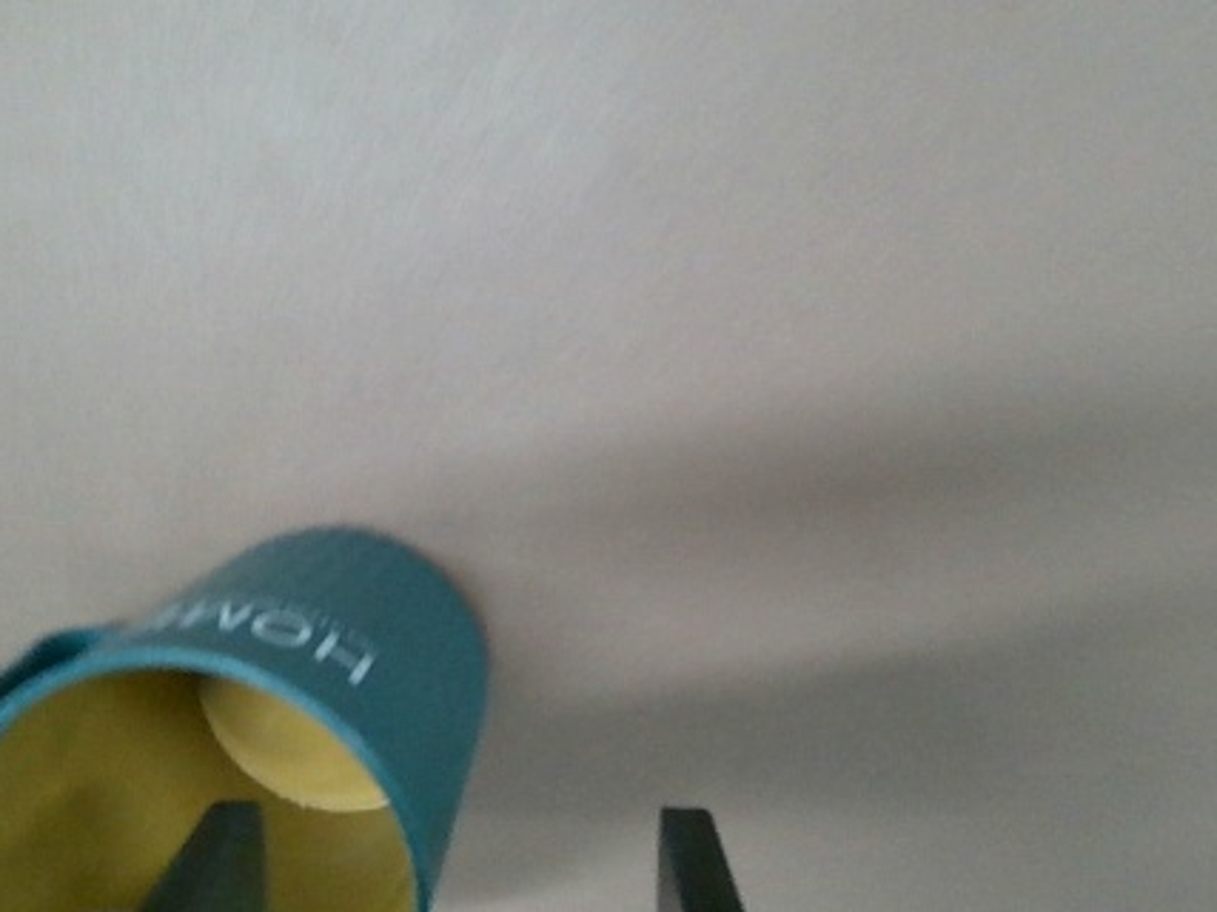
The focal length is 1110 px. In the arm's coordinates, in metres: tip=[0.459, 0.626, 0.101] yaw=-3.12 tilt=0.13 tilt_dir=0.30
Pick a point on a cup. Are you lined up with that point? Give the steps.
Cup: at (309, 682)
Spot straight below the gripper: (545, 640)
Gap right in the picture: about -0.031 m
Gap up in the picture: about 0.020 m, ignoring height (the point only appears below the landing spot because of the viewpoint)
Picture right, in the arm's axes = (cos(yaw), sin(yaw)) = (cos(-3.12), sin(-3.12)) = (-1.000, -0.022)
Picture up, in the arm's axes = (-sin(yaw), cos(yaw)) = (0.022, -1.000)
Move = gap right * picture right + gap up * picture up = -0.031 * (-1.000, -0.022) + 0.020 * (0.022, -1.000) = (0.031, -0.019) m
Target = tip + move = (0.459, 0.626) + (0.031, -0.019) = (0.490, 0.607) m
Distance to move = sqrt(0.031^2 + (-0.019)^2) = 0.036 m
Lined up (within 0.02 m)? 0.036 >= 0.02, so no
